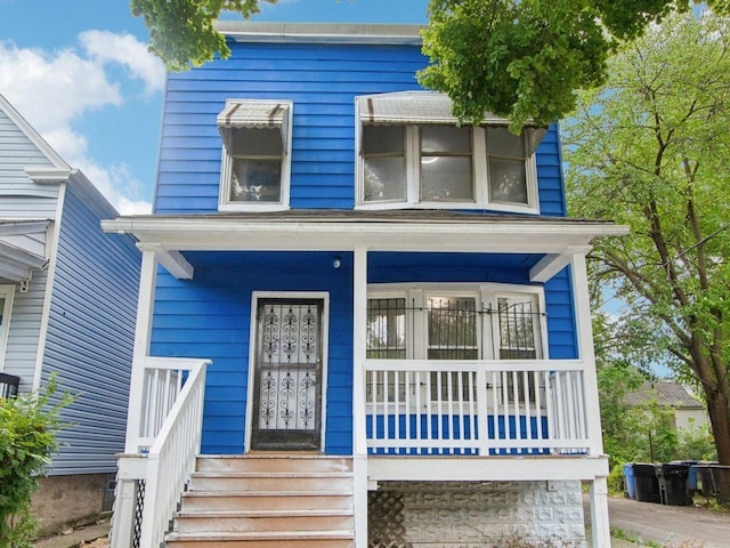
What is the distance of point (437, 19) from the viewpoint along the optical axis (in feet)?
25.8

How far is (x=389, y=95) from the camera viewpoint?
28.0 ft

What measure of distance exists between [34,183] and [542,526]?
860 cm

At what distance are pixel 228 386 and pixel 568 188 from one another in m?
9.86

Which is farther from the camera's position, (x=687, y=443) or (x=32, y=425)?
(x=687, y=443)

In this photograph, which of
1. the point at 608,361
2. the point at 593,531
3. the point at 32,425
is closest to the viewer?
the point at 32,425

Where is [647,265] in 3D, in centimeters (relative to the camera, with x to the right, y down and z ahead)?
(670, -20, 1411)

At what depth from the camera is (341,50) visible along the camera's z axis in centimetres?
879

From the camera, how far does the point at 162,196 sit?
806 centimetres

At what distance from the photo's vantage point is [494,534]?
702 cm

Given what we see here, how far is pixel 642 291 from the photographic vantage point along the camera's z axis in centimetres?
1356

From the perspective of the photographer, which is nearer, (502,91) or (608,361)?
(502,91)

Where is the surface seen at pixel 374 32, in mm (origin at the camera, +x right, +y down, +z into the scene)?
(143, -3553, 8758)

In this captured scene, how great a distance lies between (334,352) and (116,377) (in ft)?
19.2

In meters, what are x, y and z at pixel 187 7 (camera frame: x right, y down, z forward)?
(-2.09, -3.14, 7.00)

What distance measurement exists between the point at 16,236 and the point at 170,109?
8.98 ft

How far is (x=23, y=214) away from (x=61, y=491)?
415cm

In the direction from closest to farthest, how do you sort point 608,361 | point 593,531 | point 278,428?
point 593,531
point 278,428
point 608,361

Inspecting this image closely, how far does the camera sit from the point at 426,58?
886cm

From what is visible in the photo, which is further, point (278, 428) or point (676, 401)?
point (676, 401)

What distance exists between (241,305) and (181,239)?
1.51 metres

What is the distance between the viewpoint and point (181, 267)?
23.8ft

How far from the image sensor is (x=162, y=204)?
803 cm
